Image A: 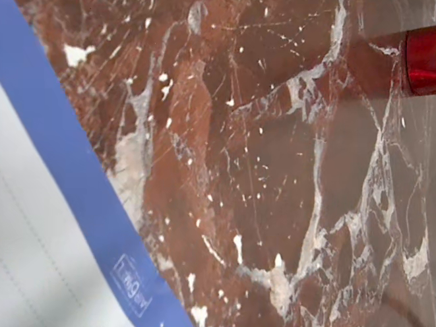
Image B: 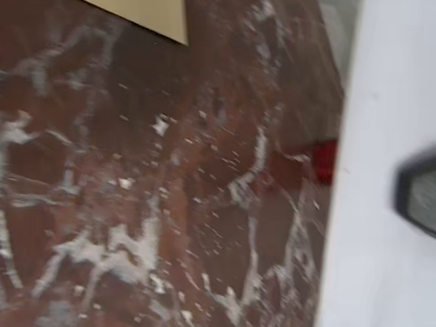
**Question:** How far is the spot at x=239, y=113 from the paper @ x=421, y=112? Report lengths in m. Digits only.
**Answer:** 0.224

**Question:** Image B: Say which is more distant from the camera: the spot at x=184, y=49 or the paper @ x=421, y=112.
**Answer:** spot at x=184, y=49

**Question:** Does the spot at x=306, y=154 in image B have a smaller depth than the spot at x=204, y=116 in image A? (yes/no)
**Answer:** no

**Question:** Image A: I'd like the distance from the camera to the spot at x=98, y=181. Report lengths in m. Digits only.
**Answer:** 0.115

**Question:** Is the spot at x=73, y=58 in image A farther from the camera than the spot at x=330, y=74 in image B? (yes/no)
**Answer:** no

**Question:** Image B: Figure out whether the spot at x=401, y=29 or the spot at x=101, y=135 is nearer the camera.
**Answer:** spot at x=401, y=29

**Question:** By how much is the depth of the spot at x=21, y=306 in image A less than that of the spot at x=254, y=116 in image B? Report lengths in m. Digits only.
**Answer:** 0.299

